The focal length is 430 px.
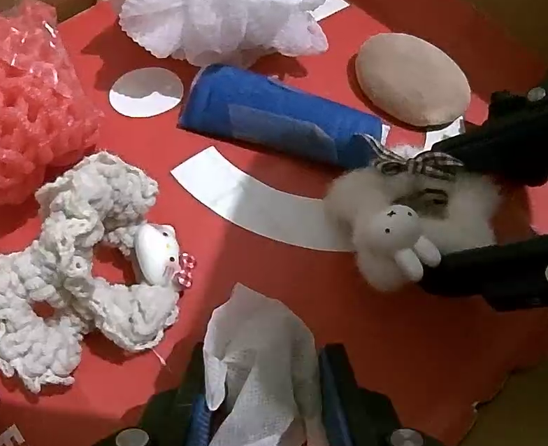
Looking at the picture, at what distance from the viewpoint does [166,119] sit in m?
0.17

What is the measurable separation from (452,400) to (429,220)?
0.195ft

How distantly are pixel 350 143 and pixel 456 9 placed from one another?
0.11m

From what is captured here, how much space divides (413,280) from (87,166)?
0.10 meters

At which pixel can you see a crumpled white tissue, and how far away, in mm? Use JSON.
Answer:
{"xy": [259, 389], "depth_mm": 97}

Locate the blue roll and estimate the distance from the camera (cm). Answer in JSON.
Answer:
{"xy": [277, 120], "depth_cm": 15.3}

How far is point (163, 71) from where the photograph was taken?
0.18m

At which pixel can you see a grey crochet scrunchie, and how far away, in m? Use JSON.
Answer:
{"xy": [74, 263], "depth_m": 0.098}

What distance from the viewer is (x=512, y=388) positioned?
118 millimetres

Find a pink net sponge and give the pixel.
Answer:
[11,102]

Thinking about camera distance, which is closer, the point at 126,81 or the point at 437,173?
the point at 437,173

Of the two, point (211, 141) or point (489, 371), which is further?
point (211, 141)

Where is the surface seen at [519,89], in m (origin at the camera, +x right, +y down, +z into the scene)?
(0.119, -0.066, 0.179)

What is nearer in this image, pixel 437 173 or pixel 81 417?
pixel 81 417

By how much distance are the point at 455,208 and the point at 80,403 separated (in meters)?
0.14

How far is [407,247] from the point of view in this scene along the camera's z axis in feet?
0.41

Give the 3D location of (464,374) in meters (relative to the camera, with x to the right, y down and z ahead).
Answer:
(0.064, 0.049, 0.127)

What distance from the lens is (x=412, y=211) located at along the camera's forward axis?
13.1 cm

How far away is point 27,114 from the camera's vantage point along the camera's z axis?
11.1 centimetres

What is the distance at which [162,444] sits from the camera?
0.07m

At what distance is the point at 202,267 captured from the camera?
139mm
